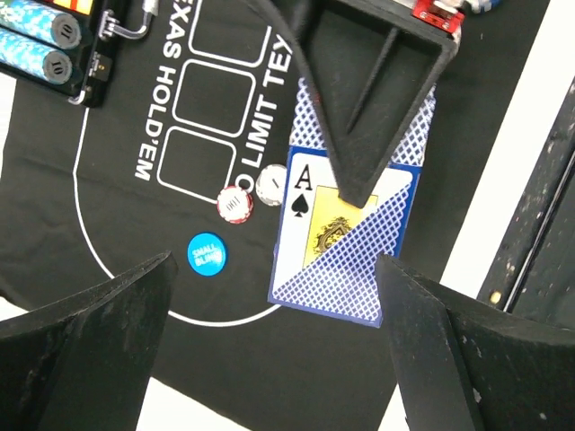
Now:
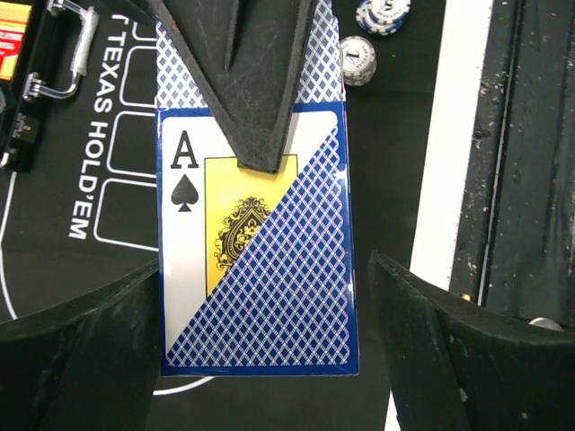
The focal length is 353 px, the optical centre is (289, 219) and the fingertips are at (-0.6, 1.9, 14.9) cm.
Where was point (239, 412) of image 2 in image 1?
[270, 353]
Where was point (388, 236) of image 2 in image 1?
[434, 226]
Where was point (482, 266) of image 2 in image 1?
[520, 269]
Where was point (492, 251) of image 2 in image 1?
[535, 258]
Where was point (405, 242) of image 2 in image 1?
[450, 235]
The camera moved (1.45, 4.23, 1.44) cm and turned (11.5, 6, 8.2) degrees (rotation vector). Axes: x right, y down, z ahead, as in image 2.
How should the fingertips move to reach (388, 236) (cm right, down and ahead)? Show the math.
In image 1: (434, 226)
Lens distortion: small
Corrected for the turn = (434, 226) rotated by (-11.5, -6, -8.2) degrees = (399, 278)
Shift in y = 278 − 236 = 42 px
Pixels from centre = 278 − 219 = 59 px
Depth = (focal length × move down − pixels from centre × move ahead) / shift = (353 × 4.23 − 59 × 1.44) / 42 = (1493.19 − 84.96) / 42 = 1408.23 / 42 = 33.5 cm
Right of the camera = (x − centre x) × depth / focal length = (388 − 289) × 33.5 / 353 = 9.4 cm
Down from the camera = (y − centre y) × depth / focal length = (236 − 219) × 33.5 / 353 = 1.6 cm
From the fingertips = (right, down, depth) − fingertips = (9.4, 1.6, 33.5) − (-0.6, 1.9, 14.9) = (10.0, -0.3, 18.6) cm
Would closing now pinch that exact spot? no
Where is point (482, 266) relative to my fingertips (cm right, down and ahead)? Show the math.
In image 1: (520, 269)
Lens distortion: small
Corrected for the turn = (520, 269) rotated by (-11.5, -6, -8.2) degrees = (488, 308)
Shift in y = 308 − 266 = 42 px
Pixels from centre = 308 − 219 = 89 px
Depth = (focal length × move down − pixels from centre × move ahead) / shift = (353 × 4.23 − 89 × 1.44) / 42 = (1493.19 − 128.16) / 42 = 1365.03 / 42 = 32.5 cm
Right of the camera = (x − centre x) × depth / focal length = (482 − 289) × 32.5 / 353 = 17.8 cm
Down from the camera = (y − centre y) × depth / focal length = (266 − 219) × 32.5 / 353 = 4.3 cm
From the fingertips = (right, down, depth) − fingertips = (17.8, 4.3, 32.5) − (-0.6, 1.9, 14.9) = (18.4, 2.4, 17.6) cm
Would closing now pinch that exact spot? no
